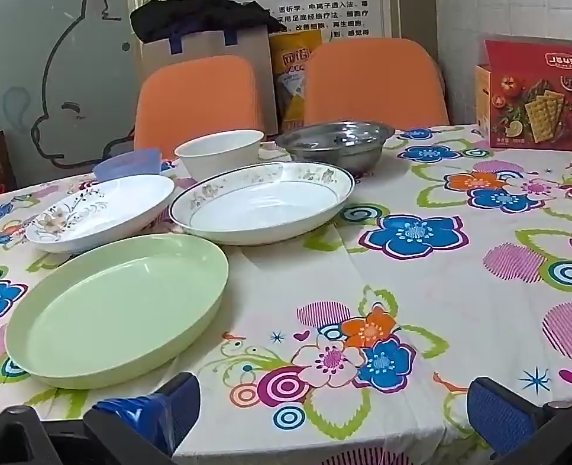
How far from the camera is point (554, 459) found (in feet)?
0.19

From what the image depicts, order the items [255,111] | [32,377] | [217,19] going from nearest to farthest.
[32,377] → [255,111] → [217,19]

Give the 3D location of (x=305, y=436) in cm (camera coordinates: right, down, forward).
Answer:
(0.8, 9.8, 19.9)

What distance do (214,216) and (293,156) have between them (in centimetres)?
13.8

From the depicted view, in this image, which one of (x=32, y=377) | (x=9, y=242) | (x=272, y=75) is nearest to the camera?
(x=32, y=377)

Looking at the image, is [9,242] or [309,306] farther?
[9,242]

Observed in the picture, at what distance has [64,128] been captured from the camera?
1.69 metres

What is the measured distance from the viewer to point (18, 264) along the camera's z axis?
0.44 metres

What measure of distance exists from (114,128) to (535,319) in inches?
69.67

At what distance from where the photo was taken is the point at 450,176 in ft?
1.61

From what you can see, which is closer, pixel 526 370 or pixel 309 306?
pixel 526 370

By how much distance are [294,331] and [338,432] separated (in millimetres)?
86

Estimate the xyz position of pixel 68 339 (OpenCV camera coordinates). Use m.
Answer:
(-0.165, 0.076, 0.297)

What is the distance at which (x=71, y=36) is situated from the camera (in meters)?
1.53

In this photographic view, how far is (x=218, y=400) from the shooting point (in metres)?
0.23

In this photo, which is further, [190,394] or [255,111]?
[255,111]

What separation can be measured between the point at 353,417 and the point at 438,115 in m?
1.04

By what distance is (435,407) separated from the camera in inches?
7.87

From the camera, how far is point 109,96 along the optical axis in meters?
1.65

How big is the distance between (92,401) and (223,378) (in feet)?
0.28

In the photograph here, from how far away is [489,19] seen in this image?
987 millimetres

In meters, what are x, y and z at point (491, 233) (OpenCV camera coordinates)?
(0.176, -0.001, 0.352)

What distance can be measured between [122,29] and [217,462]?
1.73 metres
